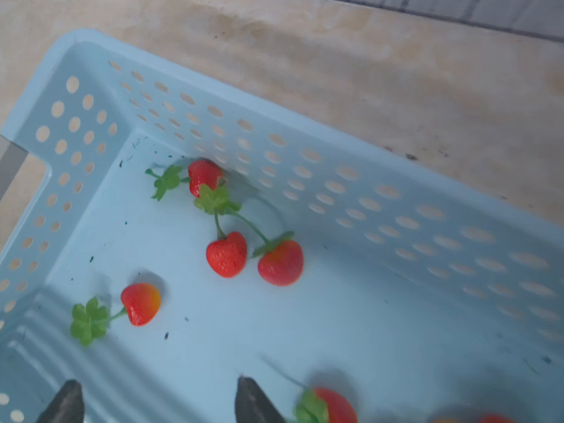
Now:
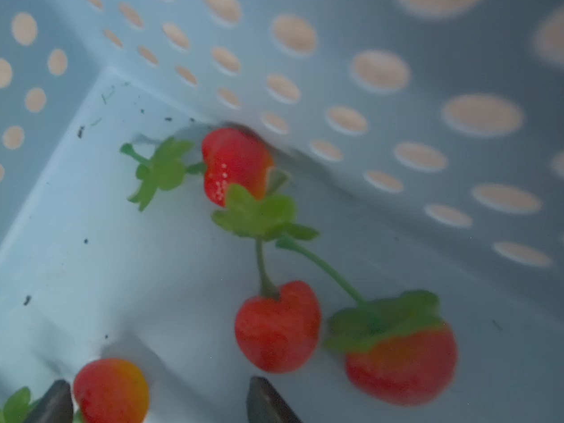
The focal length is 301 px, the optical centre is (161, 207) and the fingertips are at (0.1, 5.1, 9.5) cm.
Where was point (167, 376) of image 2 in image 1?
[170, 291]
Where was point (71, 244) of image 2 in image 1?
[117, 225]
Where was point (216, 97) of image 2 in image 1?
[194, 146]
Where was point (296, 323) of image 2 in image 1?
[235, 251]
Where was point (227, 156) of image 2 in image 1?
[200, 172]
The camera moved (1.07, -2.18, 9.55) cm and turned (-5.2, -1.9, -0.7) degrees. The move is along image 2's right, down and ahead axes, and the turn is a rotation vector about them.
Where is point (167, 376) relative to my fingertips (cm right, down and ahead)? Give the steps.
Same point in image 1: (170, 291)
Lens distortion: small
With the camera's turn undone = (170, 291) rotated by (5.2, 1.9, 0.7) degrees = (179, 262)
Disparity in y = 262 - 376 = -114 px
Pixels from centre = 262 - 207 = 55 px
Depth = (focal length · move down - pixels from centre · move ahead) / disparity = (301 · (-2.18) - 55 · 9.55) / (-114) = (-656.18 - 525.25) / (-114) = -1181.43 / (-114) = 10.4 cm
Right of the camera ≈ 0.2 cm
Down from the camera ≈ 5.5 cm
From the fingertips = (right, down, depth) - fingertips = (0.2, 5.5, 10.4) - (0.1, 5.1, 9.5) = (0.1, 0.4, 0.9) cm
Would closing now pinch that exact spot? maybe
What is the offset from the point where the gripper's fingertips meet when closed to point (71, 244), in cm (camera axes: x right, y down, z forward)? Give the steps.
Same point in image 1: (117, 225)
Lens distortion: small
With the camera's turn undone = (117, 225) rotated by (5.2, 1.9, 0.7) degrees = (127, 197)
Disparity in x = 127 - 71 = 56 px
Pixels from centre = 127 - 161 = -34 px
Depth = (focal length · move right - pixels from centre · move ahead) / disparity = (301 · 1.07 - (-34) · 9.55) / 56 = (322.07 - (-324.7)) / 56 = 646.77 / 56 = 11.5 cm
Right of the camera = (x - centre x) · depth / focal length = (71 - 161) · 11.5 / 301 = -3.4 cm
Down from the camera = (y - centre y) · depth / focal length = (244 - 207) · 11.5 / 301 = 1.4 cm
From the fingertips = (right, down, depth) - fingertips = (-3.4, 1.4, 11.5) - (0.1, 5.1, 9.5) = (-3.5, -3.7, 2.0) cm
Would closing now pinch that exact spot? no
